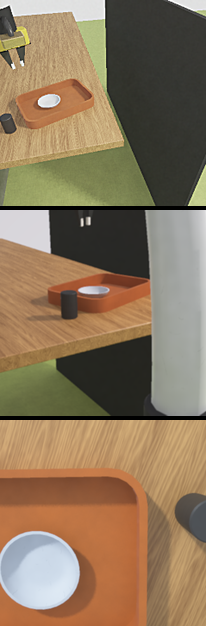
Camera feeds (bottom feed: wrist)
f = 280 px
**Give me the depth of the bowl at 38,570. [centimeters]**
29.6 cm or so.

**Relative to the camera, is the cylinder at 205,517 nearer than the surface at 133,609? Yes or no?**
yes

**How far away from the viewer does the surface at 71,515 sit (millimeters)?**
I'd say 287 mm.

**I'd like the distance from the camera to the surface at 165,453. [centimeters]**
That's 27.4 cm.

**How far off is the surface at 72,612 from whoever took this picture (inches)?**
Looks like 12.1 in.

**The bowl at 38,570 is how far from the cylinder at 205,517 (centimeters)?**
My estimate is 17.6 cm.

